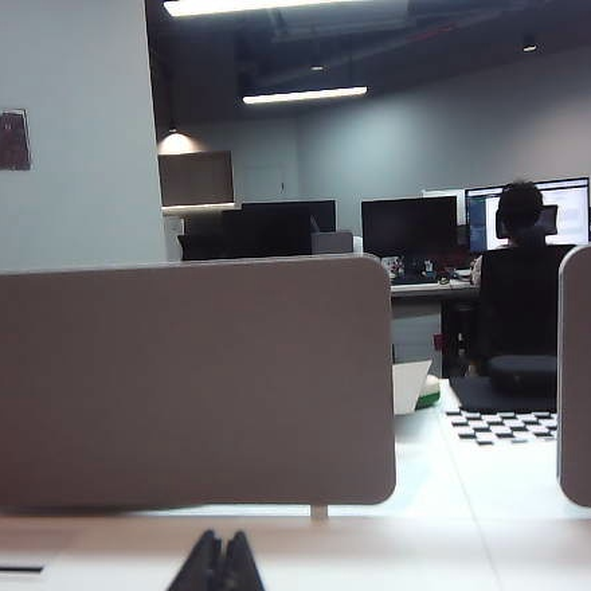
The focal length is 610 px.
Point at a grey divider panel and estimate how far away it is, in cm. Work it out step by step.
Pixel: (116, 383)
Edge pixels: (116, 269), (122, 510)
Apparent span = sqrt((122 - 116)^2 + (510 - 269)^2) = 241 px
Actual span ≈ 33.2 cm
Depth = focal length * actual span / apparent span = 610 * 33.2 / 241 = 84.0 cm
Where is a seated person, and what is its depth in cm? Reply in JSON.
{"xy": [520, 207], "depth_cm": 270.0}
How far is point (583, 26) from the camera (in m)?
5.119
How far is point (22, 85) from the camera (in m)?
1.904
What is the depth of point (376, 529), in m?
0.773
